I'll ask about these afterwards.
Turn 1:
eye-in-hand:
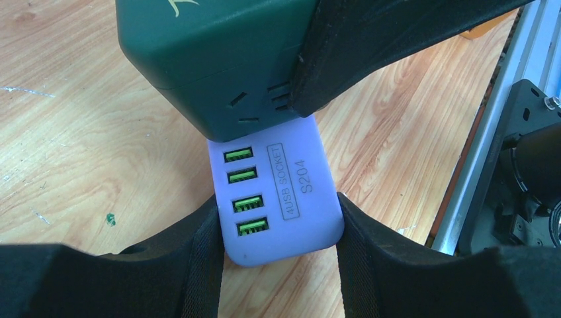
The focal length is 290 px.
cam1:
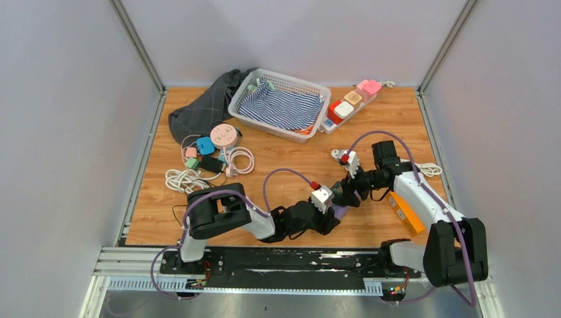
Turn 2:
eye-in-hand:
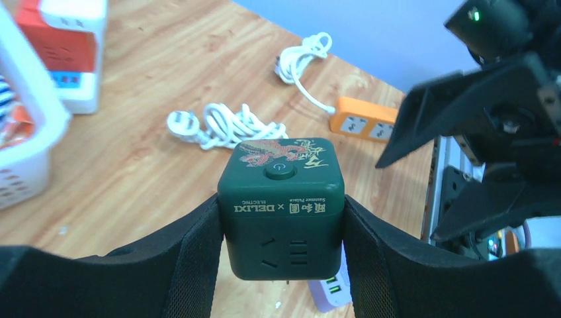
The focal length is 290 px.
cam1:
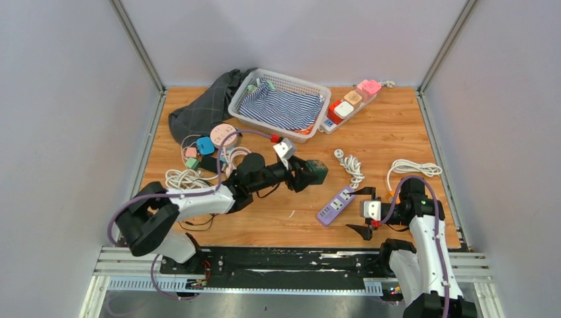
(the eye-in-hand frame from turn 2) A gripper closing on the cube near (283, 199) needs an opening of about 5 cm.
